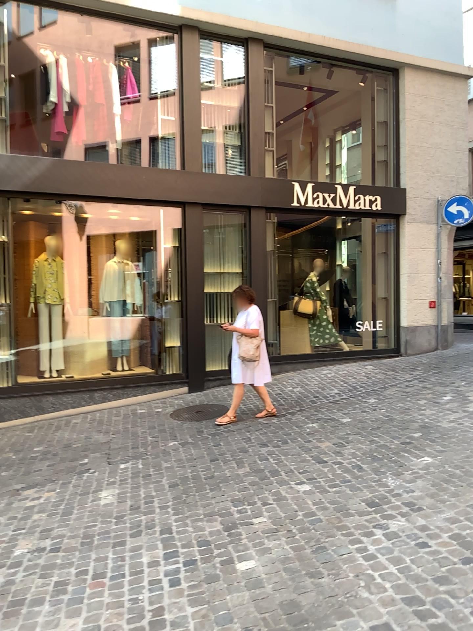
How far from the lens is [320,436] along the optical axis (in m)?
5.00

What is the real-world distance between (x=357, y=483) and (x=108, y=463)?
7.76ft

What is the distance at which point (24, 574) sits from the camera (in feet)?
9.88

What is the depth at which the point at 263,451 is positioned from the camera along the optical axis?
4754 mm

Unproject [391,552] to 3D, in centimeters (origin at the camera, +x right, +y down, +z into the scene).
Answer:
(81, 126, 277)

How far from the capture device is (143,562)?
2.98 meters

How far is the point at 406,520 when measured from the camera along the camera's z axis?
10.2 feet

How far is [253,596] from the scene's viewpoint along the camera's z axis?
2516mm

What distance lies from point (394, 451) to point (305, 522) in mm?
1398

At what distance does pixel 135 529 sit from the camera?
3.43 meters

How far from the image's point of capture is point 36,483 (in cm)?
459

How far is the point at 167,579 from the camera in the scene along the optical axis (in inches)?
109

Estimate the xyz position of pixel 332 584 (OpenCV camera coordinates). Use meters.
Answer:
(0.46, 1.31, 2.55)

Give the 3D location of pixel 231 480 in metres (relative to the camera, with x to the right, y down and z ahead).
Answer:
(-0.05, 1.32, 4.14)
